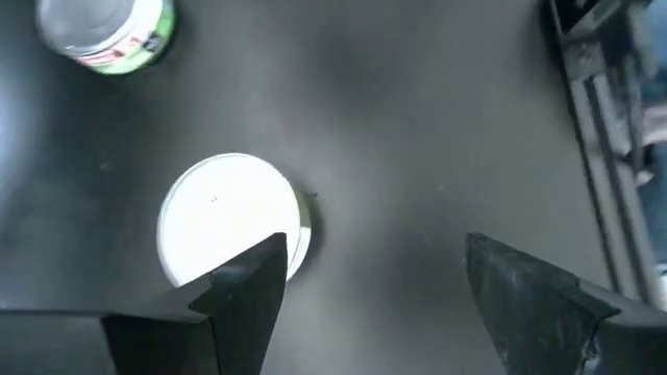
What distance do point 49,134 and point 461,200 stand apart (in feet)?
1.016

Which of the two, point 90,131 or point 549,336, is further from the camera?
point 90,131

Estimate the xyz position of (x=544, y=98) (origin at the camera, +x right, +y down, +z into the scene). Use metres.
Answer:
(0.132, -0.058, 0.212)

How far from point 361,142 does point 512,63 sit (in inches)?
4.38

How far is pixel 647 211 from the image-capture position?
0.191m

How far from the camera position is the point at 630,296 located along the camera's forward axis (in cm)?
18.8

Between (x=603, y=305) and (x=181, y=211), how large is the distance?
0.634ft

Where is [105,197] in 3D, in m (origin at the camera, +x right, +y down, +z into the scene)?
(-0.169, 0.005, 0.244)

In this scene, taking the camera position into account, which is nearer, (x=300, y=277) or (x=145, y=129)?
(x=300, y=277)

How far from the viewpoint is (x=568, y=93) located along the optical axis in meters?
0.210

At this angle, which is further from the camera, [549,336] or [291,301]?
[291,301]

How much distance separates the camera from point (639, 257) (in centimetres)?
19.1

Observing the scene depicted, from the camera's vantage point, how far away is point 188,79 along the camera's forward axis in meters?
0.251

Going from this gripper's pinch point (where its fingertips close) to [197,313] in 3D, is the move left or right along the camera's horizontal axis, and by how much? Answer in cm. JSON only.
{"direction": "left", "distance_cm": 3.3}

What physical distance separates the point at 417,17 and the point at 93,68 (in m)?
0.239

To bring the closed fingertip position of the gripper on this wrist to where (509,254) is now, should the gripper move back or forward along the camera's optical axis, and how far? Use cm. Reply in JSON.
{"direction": "back", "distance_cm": 2.3}

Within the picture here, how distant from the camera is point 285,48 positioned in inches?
9.58

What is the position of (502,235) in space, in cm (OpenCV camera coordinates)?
(10.0, 2.7, 20.2)

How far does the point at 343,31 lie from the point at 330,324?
198 mm

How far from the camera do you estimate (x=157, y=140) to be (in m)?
0.246

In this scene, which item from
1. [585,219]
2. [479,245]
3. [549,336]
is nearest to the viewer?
[549,336]

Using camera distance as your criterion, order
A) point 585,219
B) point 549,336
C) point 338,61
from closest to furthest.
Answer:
point 549,336 < point 585,219 < point 338,61

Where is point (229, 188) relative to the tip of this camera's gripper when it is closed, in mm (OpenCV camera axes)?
(-72, -20, 85)

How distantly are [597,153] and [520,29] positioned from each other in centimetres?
9.4

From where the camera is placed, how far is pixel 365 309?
20.6 cm

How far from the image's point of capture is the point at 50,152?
25.7 centimetres

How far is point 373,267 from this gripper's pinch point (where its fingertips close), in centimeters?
10.5
